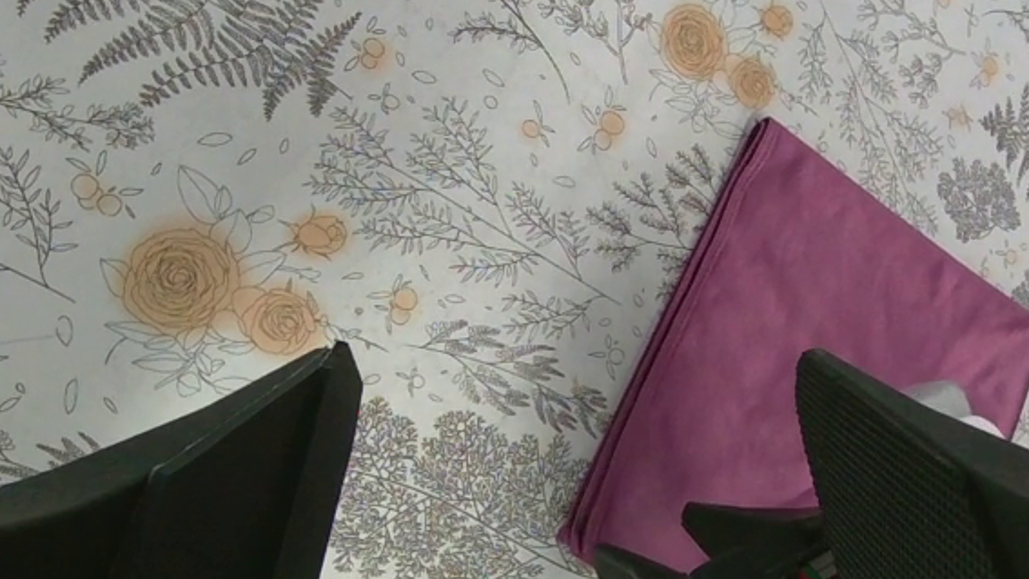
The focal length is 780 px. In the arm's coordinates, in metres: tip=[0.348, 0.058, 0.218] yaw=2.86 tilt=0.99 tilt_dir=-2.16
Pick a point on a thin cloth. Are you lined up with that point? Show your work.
Thin cloth: at (812, 273)
Going straight down, the gripper lands at: (378, 322)
Gap right in the image: about 0.232 m
Gap up in the image: about 0.025 m
Image right, in the arm's axes = (cos(yaw), sin(yaw)) = (cos(2.86), sin(2.86)) = (-0.961, 0.278)
Image up, in the arm's axes = (-sin(yaw), cos(yaw)) = (-0.278, -0.961)
Move = gap right * image right + gap up * image up = 0.232 * (-0.961, 0.278) + 0.025 * (-0.278, -0.961) = (-0.230, 0.040) m
Target = tip + move = (0.348, 0.058) + (-0.230, 0.040) = (0.118, 0.098) m
Distance to move = sqrt((-0.230)^2 + 0.040^2) = 0.233 m
Lined up (within 0.02 m)? 0.233 >= 0.02, so no
